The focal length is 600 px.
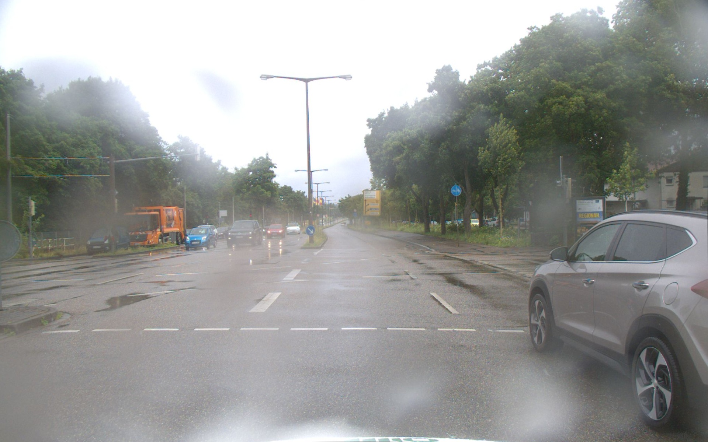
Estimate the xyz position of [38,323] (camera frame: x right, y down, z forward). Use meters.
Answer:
(-4.75, 1.49, 8.79)

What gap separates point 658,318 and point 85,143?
238ft

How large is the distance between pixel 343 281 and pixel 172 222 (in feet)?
131

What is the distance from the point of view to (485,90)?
40460mm

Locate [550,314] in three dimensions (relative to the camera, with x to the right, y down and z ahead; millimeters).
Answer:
(2252, 1096, 7028)

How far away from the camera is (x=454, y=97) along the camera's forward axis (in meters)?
42.2

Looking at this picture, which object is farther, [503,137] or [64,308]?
[503,137]

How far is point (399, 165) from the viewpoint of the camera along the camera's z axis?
52327 millimetres

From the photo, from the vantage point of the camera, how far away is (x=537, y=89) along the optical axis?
39.3m

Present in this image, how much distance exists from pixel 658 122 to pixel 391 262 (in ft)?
86.1

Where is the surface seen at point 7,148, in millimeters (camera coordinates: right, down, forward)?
(-30794, -5719, 52022)

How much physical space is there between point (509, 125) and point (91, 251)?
29155 millimetres

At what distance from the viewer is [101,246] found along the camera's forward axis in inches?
1552

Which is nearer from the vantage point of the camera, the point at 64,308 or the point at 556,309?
the point at 556,309

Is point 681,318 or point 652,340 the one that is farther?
point 652,340

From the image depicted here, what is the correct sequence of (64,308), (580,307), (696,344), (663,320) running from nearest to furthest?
(696,344), (663,320), (580,307), (64,308)

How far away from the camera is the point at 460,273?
1654cm

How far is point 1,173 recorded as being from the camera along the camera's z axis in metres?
50.1

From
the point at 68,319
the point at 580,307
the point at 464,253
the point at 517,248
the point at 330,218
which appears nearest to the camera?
the point at 580,307

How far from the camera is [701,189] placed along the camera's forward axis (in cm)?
7210

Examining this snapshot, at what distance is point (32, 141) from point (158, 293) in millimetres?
52033

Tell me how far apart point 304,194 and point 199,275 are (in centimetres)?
1956

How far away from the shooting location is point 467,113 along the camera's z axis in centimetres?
4047
